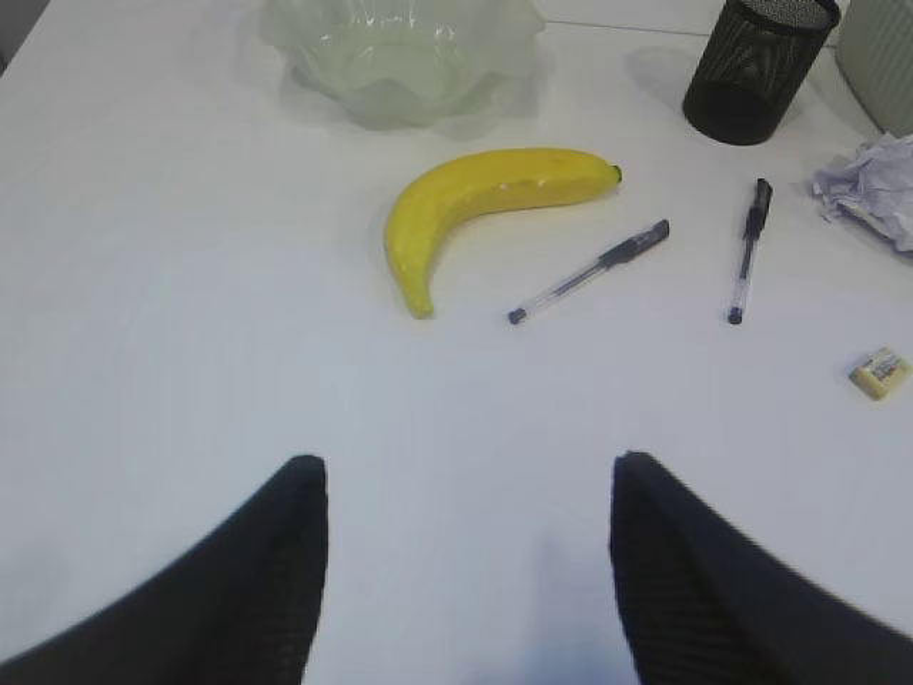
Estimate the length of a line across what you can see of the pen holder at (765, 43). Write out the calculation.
Real size ≈ 7.8 cm
Opposite edges: (712, 34), (799, 85)
Size in pixels = √((799 - 712)² + (85 - 34)²) = 101 px
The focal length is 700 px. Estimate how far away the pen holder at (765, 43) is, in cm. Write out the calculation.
Distance from the camera = focal length · real size / size in pixels = 700 · 7.8 / 101 = 54.1 cm
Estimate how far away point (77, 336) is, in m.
0.396
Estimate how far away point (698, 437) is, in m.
0.403
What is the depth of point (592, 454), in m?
0.388
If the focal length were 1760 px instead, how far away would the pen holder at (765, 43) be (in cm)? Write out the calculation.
Distance from the camera = focal length · real size / size in pixels = 1760 · 7.8 / 101 = 135.9 cm
